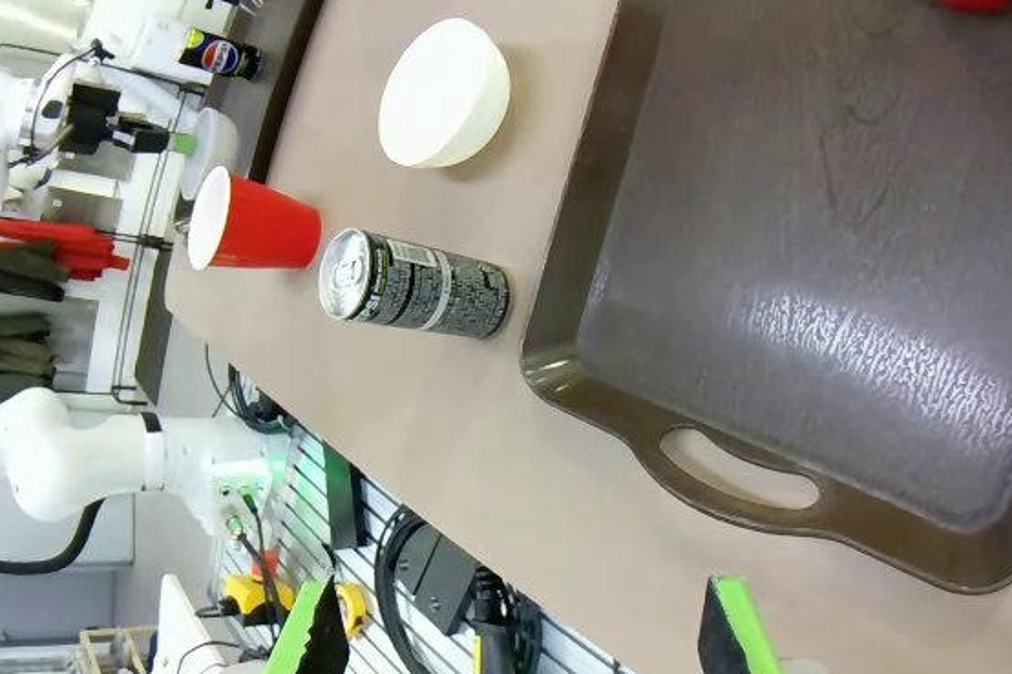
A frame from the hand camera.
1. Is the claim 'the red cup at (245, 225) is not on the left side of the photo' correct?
no
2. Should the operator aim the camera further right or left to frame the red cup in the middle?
left
